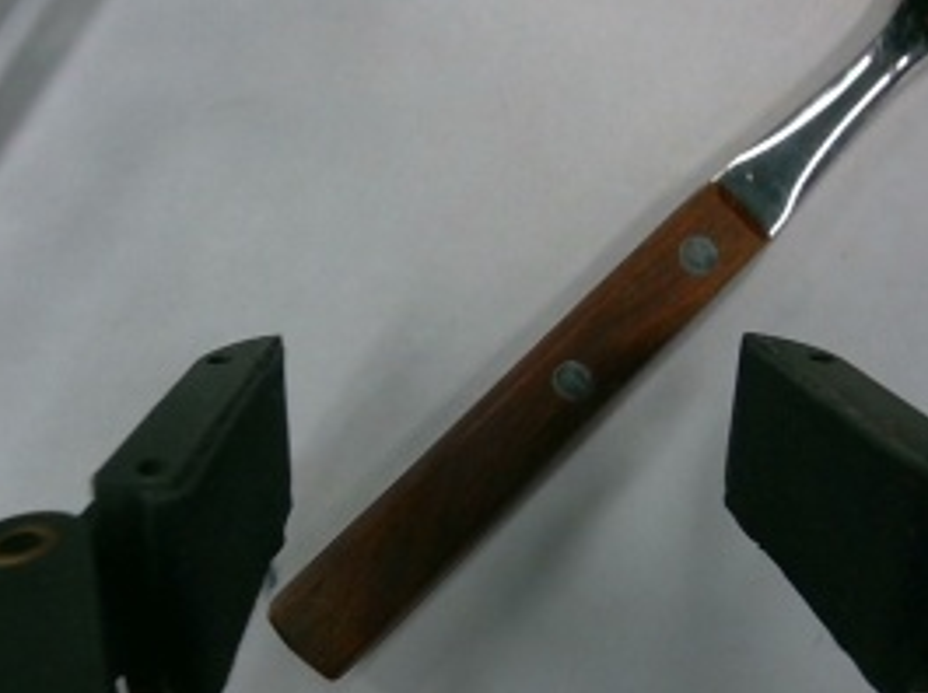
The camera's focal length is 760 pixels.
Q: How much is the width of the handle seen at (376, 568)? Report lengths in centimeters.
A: 1.4 centimeters
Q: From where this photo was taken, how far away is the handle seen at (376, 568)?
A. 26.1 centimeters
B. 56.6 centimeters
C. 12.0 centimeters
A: C
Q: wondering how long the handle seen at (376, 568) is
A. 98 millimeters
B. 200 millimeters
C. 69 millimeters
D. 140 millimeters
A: A
